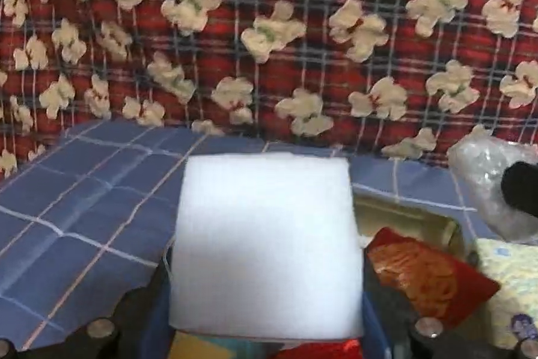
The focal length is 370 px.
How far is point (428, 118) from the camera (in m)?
0.451
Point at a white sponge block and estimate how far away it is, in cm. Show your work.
Position in the image: (267, 256)
Opposite edges: (173, 247), (359, 247)
Size in pixels = 359 - 173 = 186 px
Real size ≈ 5.3 cm
Distance = focal length · real size / size in pixels = 370 · 5.3 / 186 = 10.5 cm
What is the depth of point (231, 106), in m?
0.497
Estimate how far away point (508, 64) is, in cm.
39.2
